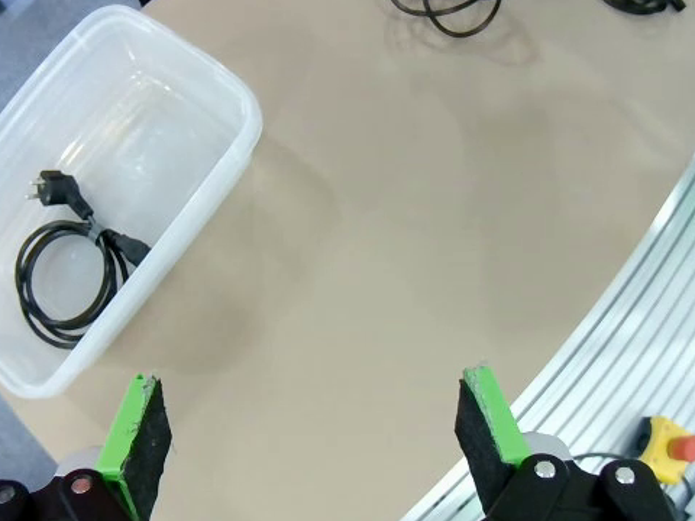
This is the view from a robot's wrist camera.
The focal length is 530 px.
Question: How much distance separates the camera from the red emergency button located at (x=676, y=445)? Reply in plain English.
Answer: The camera is 22.9in from the red emergency button located at (x=676, y=445).

Question: Let me check the distance from the red emergency button located at (x=676, y=445) to the spot at (x=453, y=295). Reply in plain English.
Answer: 16.0in or so.

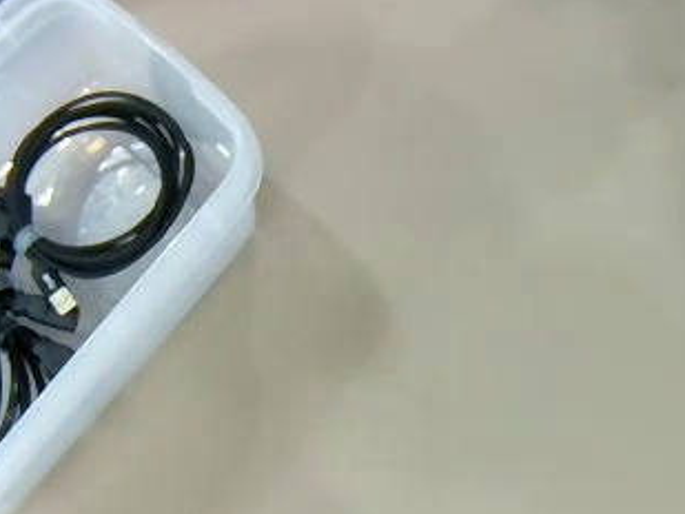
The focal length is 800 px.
Question: How much distance separates the camera from the bin located at (x=185, y=87)? Reply in plain English.
Answer: The camera is 17.0in from the bin located at (x=185, y=87).

Question: Let me check the distance from the spot at (x=677, y=103) to the bin located at (x=185, y=87). Reply in plain English.
Answer: 12.9in or so.

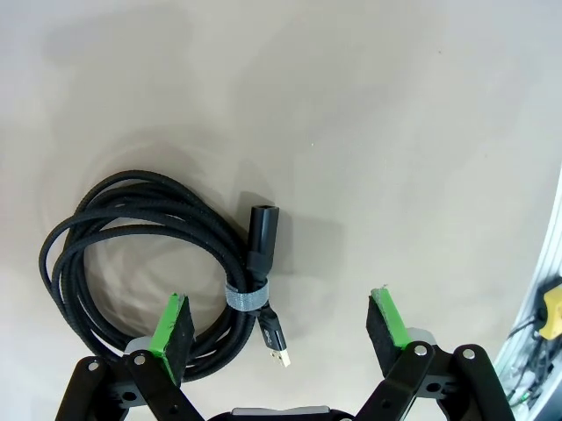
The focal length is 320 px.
Question: How much distance separates the camera from the spot at (x=507, y=14)? Reply in plain English.
Answer: The camera is 5.1in from the spot at (x=507, y=14).

Question: Let me check the distance from the bench located at (x=395, y=132) to the spot at (x=169, y=84). Reply in plain English.
Answer: 4.5in or so.

